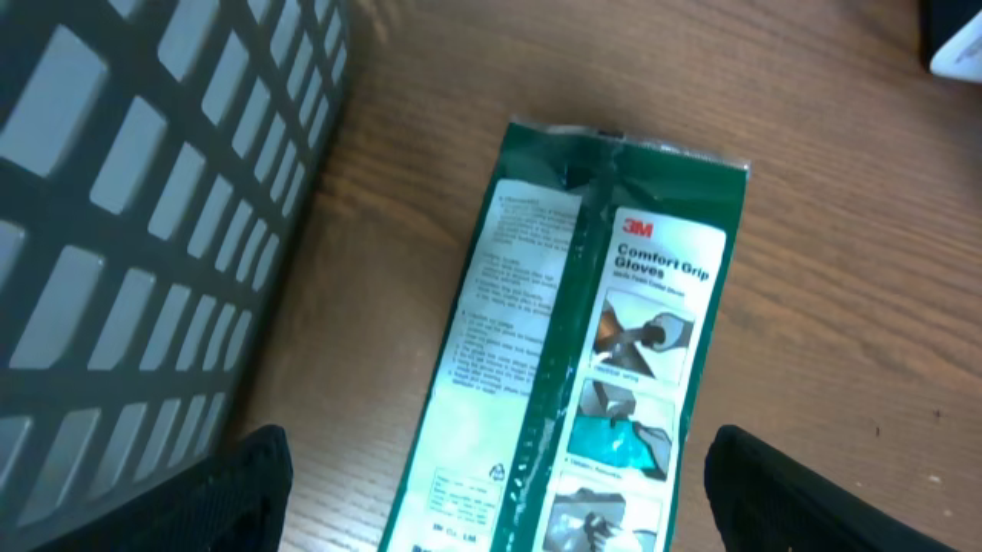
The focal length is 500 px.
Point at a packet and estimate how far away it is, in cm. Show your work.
Pixel: (543, 465)
Edge pixels: (447, 330), (699, 384)
Size in the image = sqrt((699 - 447)^2 + (384 - 330)^2) = 258 px
Real size ≈ 13.4 cm
Depth = focal length * real size / size in the image = 500 * 13.4 / 258 = 26.0 cm
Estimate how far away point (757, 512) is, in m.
0.080
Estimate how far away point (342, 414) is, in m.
0.260
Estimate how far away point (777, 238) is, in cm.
29.8
